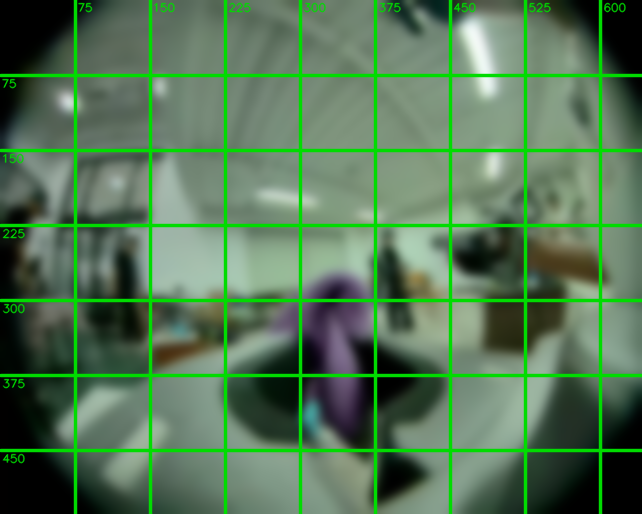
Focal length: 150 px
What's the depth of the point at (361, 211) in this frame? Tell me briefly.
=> I'd estimate 3.87 m.
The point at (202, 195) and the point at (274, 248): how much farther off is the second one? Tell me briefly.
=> About 1.76 m.
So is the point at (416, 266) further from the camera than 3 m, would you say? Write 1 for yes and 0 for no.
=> 1
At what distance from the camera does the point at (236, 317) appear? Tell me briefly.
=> Close to 2.67 m.
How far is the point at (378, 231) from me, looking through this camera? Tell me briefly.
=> Maybe 5.63 m.
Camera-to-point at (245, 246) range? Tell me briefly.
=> I'd estimate 3.60 m.
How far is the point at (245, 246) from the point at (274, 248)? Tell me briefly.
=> Looks like 0.85 m.
